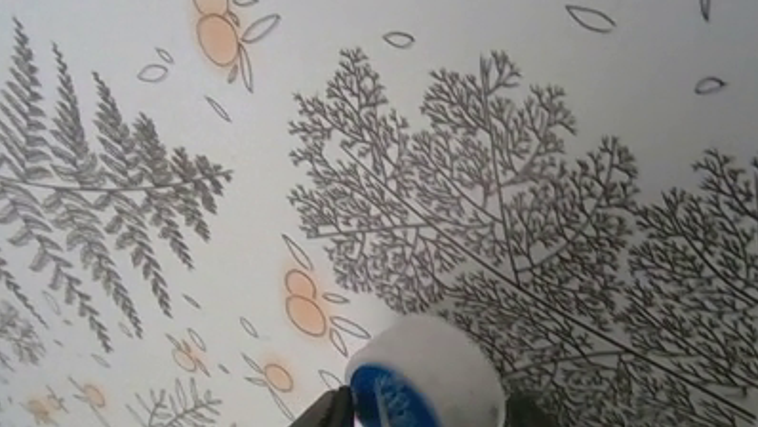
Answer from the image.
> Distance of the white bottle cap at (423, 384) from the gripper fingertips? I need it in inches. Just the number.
0.6
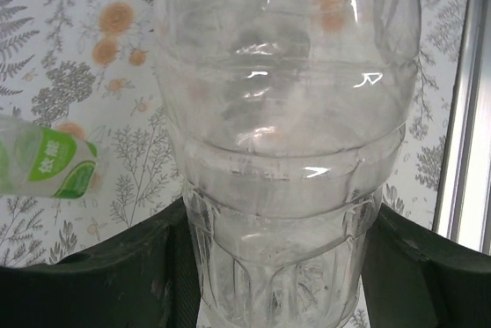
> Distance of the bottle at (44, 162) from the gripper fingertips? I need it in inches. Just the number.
8.6
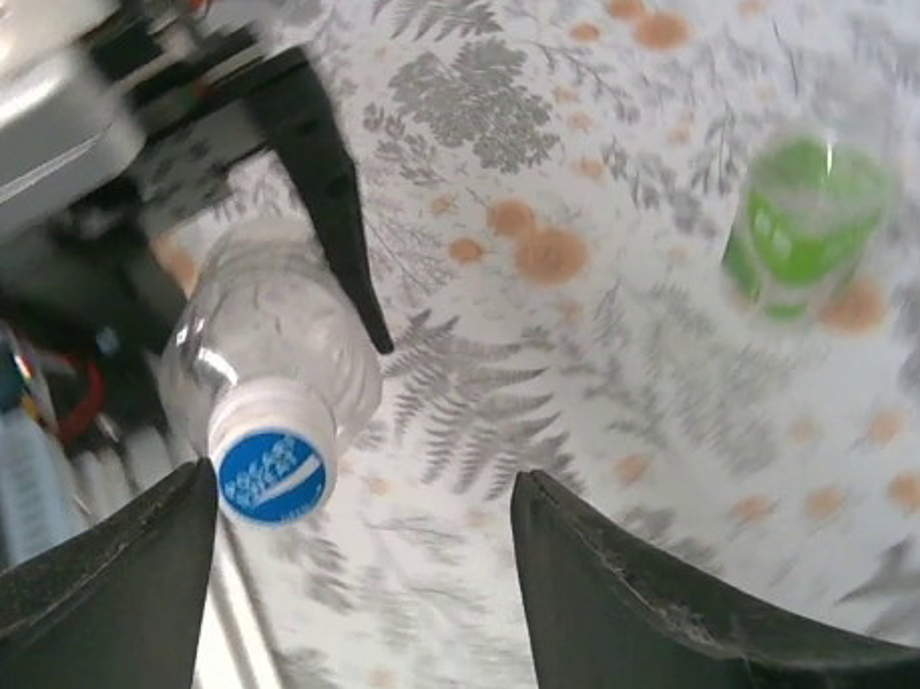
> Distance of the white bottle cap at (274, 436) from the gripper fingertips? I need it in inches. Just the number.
1.3
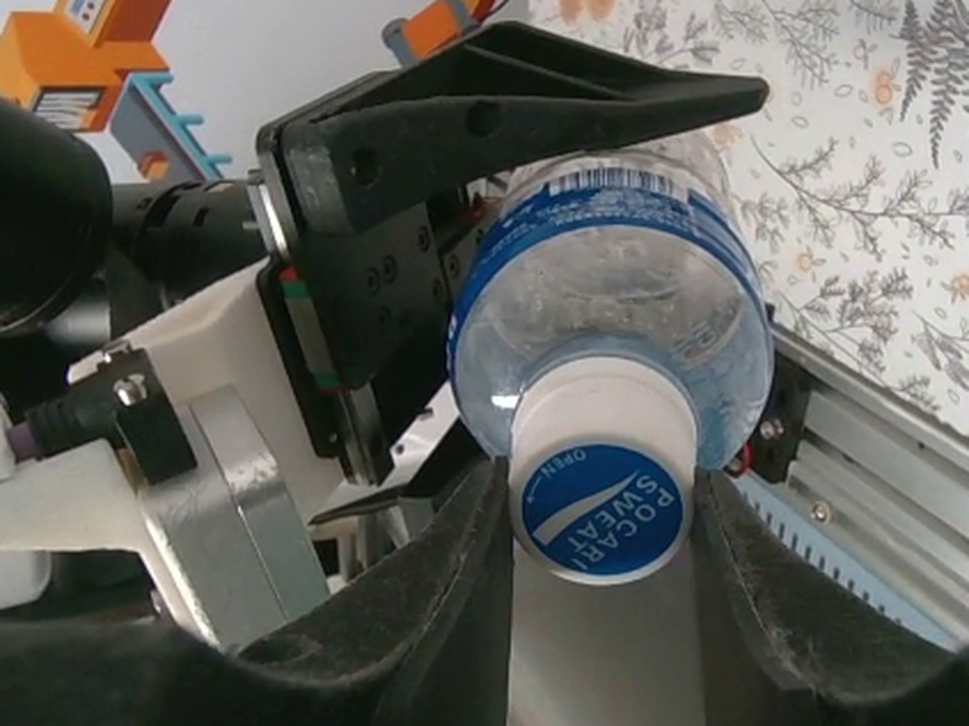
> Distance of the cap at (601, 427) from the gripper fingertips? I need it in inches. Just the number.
0.7
